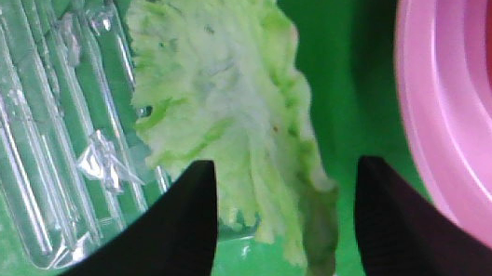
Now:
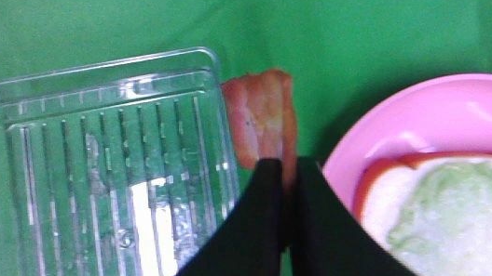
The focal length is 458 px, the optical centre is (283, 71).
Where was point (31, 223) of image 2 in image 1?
out of view
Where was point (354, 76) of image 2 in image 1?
out of view
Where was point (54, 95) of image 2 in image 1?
out of view
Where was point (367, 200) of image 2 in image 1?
out of view
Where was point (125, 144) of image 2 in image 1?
out of view
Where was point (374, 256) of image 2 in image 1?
on the gripper
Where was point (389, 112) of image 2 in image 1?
out of view
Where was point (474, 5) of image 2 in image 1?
out of view
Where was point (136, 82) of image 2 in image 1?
out of view
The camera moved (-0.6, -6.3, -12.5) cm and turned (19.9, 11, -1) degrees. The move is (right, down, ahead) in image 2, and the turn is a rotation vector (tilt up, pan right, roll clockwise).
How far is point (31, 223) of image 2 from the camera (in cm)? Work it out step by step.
Same point in image 1: out of view, so can't triangulate
Depth by eye ≈ 26.8 cm
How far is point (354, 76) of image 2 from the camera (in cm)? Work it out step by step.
Same point in image 1: out of view, so can't triangulate
Depth by eye ≈ 30.7 cm
